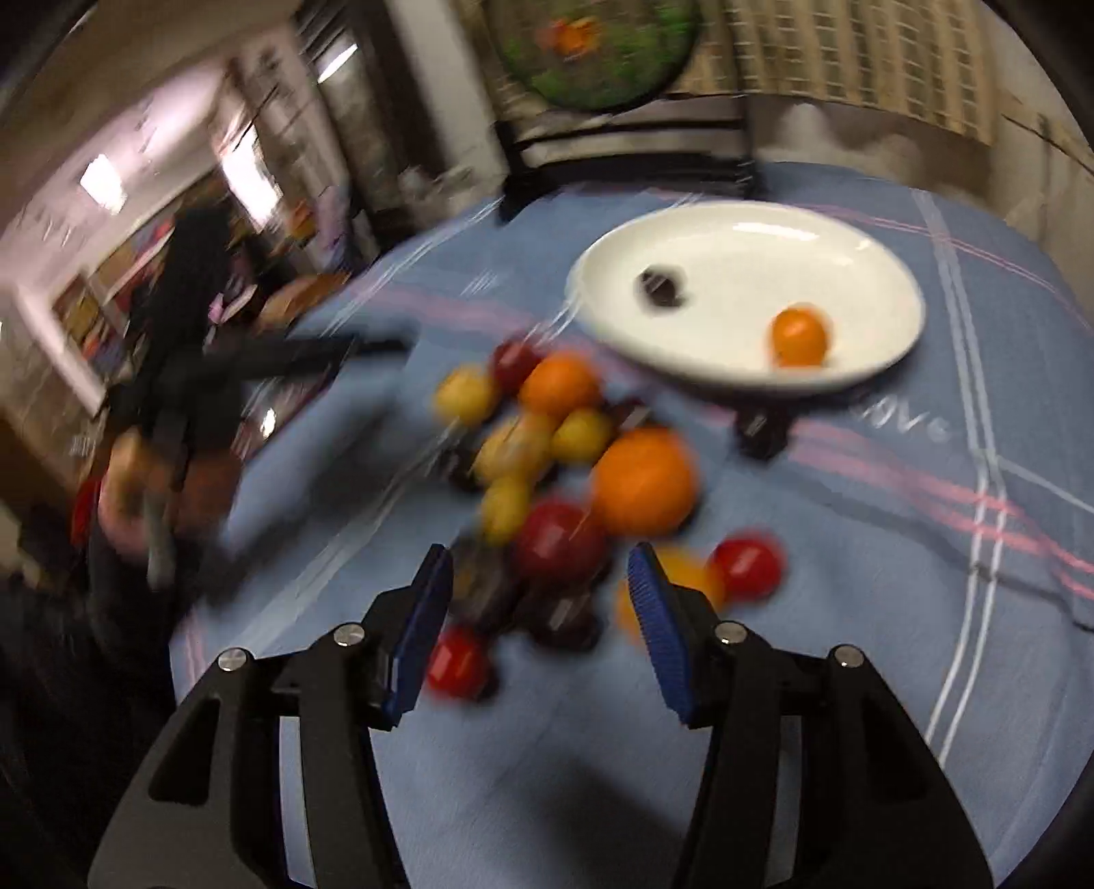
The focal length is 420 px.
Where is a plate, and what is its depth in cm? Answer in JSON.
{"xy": [746, 260], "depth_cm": 29.2}
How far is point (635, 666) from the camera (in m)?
0.145
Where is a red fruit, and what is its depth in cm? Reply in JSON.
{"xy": [750, 560], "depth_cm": 13.7}
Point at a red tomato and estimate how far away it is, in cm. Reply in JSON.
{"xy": [560, 544], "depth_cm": 15.8}
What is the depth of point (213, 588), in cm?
23.4
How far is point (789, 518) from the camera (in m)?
0.162
